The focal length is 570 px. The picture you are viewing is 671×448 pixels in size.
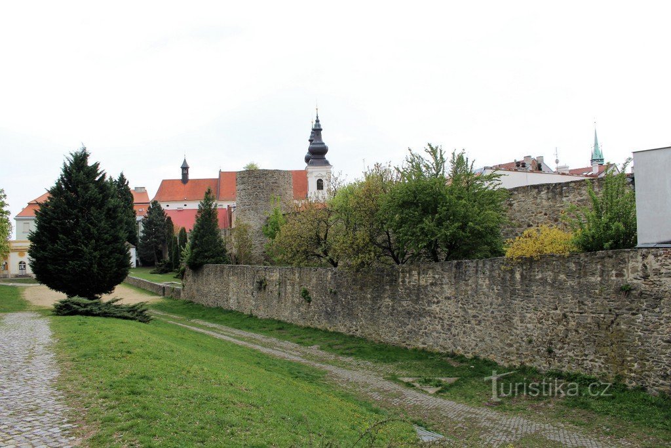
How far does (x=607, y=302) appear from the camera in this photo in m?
11.4

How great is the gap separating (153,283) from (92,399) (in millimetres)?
34433

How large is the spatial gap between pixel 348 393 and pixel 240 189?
24.3 metres

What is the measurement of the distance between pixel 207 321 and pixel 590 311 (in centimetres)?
1827

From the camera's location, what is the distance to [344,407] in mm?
11023

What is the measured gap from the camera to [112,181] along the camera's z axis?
82.6 feet

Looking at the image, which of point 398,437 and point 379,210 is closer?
point 398,437

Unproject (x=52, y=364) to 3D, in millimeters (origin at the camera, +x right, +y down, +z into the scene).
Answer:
(-5222, 2584, 10594)

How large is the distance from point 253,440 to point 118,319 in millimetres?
12229

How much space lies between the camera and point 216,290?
30953 millimetres

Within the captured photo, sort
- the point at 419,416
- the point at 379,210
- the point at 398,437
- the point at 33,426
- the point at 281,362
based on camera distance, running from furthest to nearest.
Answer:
the point at 379,210 → the point at 281,362 → the point at 419,416 → the point at 398,437 → the point at 33,426

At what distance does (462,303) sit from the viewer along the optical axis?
15188mm

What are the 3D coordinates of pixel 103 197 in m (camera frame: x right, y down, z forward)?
(-9.63, -1.09, 23.84)

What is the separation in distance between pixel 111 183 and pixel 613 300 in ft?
68.2

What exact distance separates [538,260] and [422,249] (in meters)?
6.64

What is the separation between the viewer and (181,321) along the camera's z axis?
25.4 meters

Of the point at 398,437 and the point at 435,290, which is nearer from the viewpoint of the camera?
the point at 398,437

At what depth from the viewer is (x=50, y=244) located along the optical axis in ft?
72.9

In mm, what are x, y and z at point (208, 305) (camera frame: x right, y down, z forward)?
(-6934, 4479, 31438)

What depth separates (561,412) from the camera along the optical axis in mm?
10672

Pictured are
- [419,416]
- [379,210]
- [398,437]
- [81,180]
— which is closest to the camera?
[398,437]

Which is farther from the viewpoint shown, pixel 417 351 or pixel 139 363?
pixel 417 351

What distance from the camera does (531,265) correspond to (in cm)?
1311
